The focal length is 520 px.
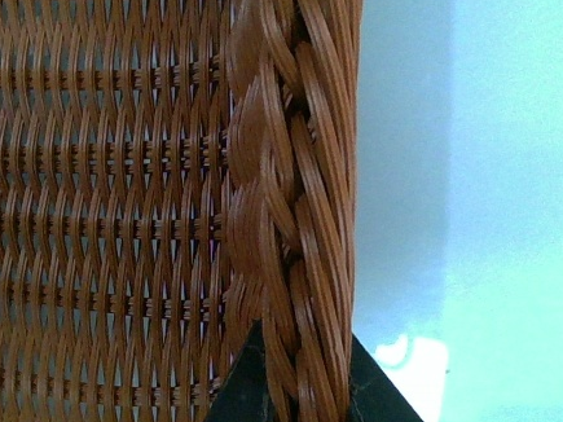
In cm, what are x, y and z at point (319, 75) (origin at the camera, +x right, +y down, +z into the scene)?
(0.6, -2.0, 7.8)

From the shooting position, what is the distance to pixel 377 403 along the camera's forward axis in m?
0.071

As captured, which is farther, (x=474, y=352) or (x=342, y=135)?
(x=474, y=352)

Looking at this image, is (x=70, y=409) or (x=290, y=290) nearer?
(x=290, y=290)

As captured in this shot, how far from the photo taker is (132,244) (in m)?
0.154

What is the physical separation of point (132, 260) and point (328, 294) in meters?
0.095

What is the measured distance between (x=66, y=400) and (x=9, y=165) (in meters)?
0.076

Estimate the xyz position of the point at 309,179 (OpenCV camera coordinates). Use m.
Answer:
(0.004, -0.005, 0.076)

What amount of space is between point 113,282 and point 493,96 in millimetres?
128

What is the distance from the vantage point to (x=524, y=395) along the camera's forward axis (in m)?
0.155

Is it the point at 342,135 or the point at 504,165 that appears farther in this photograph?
the point at 504,165

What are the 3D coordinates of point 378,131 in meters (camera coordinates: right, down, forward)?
(0.029, -0.024, 0.158)

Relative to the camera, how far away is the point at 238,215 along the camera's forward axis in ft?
0.432

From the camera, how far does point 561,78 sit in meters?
0.155

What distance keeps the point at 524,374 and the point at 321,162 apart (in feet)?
0.384

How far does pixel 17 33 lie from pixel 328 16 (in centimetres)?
12.5

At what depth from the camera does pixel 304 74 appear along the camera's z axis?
78 mm

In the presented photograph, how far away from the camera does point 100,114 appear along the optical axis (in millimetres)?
156

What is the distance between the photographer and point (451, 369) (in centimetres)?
15.7

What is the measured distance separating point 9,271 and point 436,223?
0.134 metres

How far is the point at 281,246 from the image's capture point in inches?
3.04
